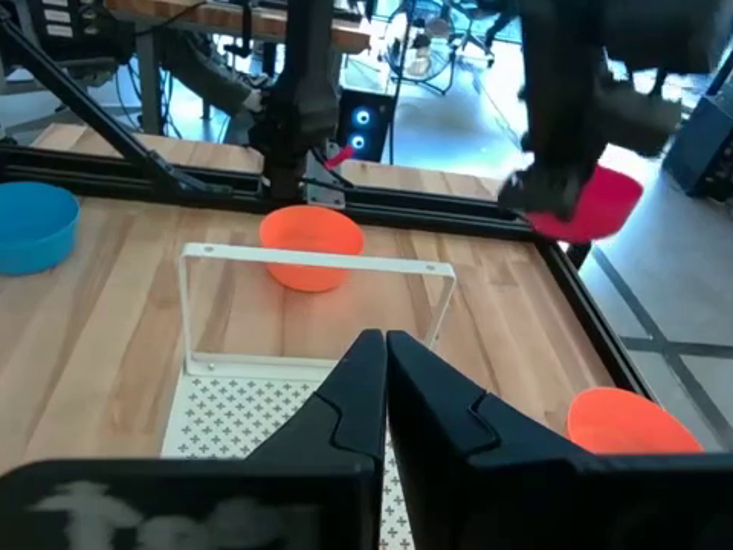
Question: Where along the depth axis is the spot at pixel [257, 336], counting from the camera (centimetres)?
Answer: 48.8 cm

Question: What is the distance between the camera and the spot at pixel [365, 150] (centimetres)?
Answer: 214.7 cm

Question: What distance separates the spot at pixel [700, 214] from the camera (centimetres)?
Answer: 303.6 cm

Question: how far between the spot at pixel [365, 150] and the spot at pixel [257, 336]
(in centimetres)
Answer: 176.6 cm

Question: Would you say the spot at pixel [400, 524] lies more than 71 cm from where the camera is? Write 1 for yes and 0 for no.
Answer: 0

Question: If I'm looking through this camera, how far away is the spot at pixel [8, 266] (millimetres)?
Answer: 471 mm

